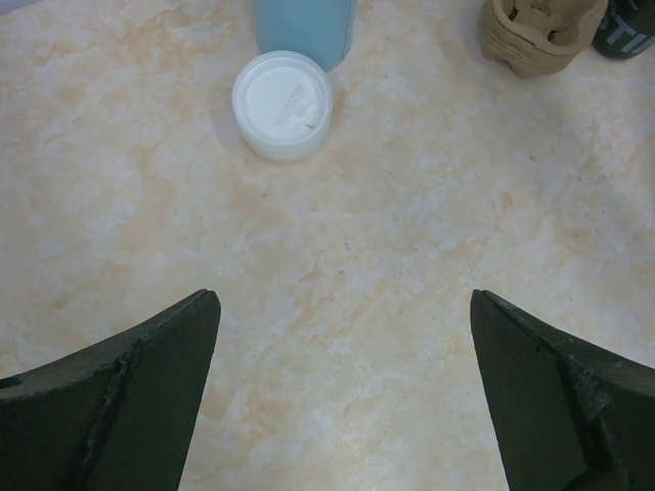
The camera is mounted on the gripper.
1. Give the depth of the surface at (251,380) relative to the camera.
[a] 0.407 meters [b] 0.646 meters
[a]
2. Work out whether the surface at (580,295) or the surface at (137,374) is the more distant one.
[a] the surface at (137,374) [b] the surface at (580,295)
[b]
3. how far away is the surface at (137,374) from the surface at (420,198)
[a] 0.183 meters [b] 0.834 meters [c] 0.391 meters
[c]
